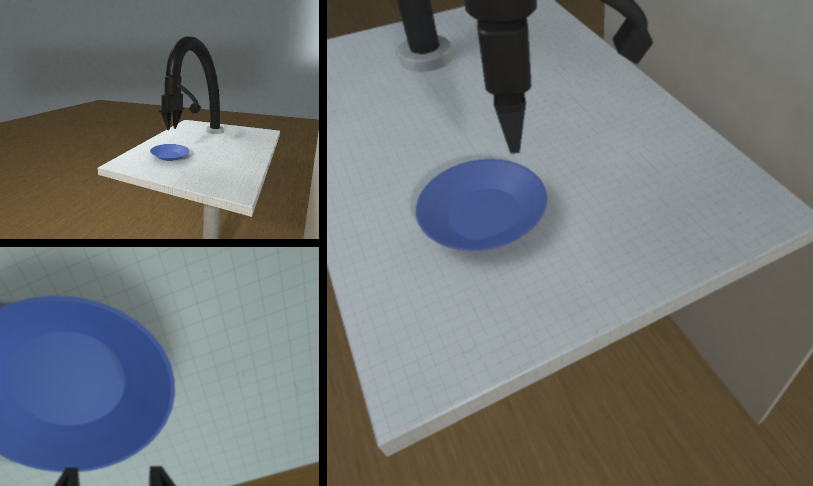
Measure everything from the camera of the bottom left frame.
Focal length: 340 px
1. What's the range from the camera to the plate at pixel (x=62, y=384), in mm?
roughly 242 millimetres
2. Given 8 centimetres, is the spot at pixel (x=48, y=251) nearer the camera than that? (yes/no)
no
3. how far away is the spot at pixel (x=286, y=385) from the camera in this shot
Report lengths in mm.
roughly 279 millimetres
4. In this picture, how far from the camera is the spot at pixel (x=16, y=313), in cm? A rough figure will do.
roughly 19 centimetres
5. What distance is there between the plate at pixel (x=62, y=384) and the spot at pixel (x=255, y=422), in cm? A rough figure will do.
roughly 16 centimetres
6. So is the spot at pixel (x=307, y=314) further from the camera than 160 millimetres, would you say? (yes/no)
yes
